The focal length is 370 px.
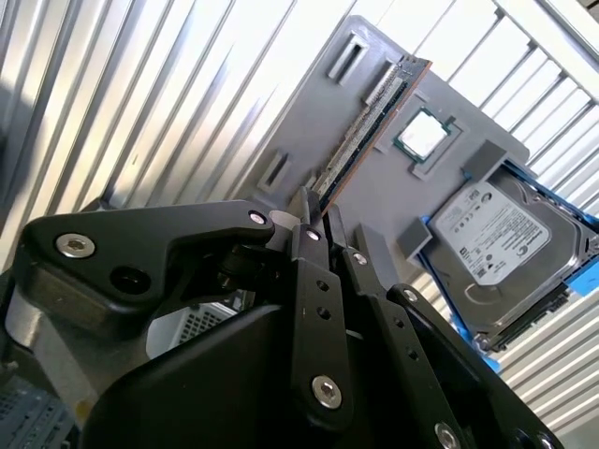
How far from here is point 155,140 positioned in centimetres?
33.9

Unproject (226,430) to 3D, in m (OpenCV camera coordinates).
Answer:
(-0.011, 0.032, 0.056)

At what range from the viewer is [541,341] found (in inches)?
17.67

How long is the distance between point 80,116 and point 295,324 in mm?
342

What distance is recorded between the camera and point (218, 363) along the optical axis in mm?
66

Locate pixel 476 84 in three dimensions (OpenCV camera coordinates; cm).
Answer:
(15.2, -11.9, 31.4)

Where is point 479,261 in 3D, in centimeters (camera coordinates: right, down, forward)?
(13.9, 2.9, 28.1)

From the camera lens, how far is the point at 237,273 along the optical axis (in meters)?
0.104

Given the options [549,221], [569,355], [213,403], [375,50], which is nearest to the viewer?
[213,403]

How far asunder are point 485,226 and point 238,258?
0.253m

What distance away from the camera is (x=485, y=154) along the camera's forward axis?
1.048ft

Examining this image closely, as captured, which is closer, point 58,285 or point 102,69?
point 58,285

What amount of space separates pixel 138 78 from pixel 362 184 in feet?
0.718

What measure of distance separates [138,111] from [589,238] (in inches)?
13.86

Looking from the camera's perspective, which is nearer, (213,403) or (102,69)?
(213,403)

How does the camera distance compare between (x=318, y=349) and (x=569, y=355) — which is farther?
(x=569, y=355)

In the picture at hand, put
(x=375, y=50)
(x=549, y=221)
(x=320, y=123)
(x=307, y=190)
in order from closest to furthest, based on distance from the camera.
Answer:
(x=307, y=190) → (x=549, y=221) → (x=375, y=50) → (x=320, y=123)

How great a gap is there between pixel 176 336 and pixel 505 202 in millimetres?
283

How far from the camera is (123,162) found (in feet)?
1.142

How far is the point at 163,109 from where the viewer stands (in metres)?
0.326

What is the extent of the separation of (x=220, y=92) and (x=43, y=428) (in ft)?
1.776

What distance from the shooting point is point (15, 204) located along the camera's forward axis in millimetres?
370

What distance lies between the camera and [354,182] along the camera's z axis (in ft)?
1.147
